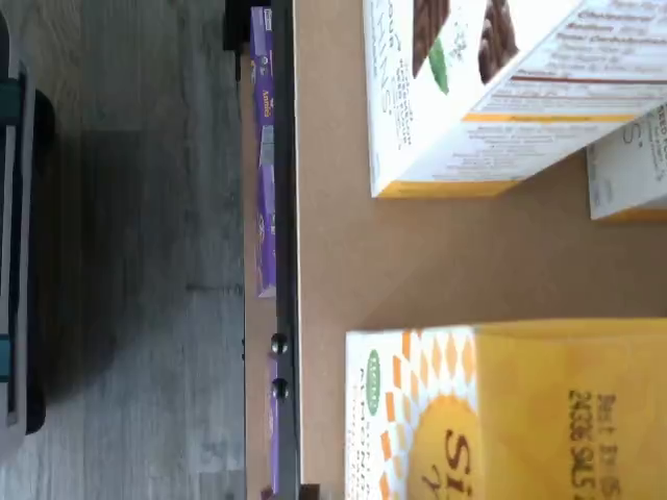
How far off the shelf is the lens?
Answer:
Around 0.242 metres.
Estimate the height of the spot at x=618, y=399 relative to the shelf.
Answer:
Around 0.137 metres.
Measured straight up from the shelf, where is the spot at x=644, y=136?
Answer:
Around 0.040 metres.
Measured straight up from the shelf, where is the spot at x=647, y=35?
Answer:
Around 0.140 metres.
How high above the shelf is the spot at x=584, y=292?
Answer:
Around 0.000 metres.
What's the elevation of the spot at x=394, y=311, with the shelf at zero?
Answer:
Around 0.000 metres.
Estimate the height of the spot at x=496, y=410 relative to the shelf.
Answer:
Around 0.135 metres.
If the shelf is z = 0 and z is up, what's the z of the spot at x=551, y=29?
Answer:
Around 0.141 metres.
